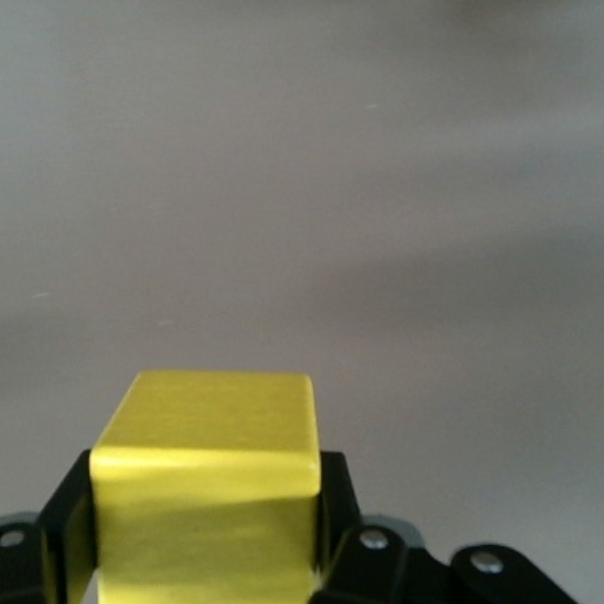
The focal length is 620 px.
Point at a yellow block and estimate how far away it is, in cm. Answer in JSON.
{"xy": [205, 462], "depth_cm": 13.4}
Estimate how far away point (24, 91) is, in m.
0.434
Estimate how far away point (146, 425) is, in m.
0.144
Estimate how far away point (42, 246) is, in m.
0.463
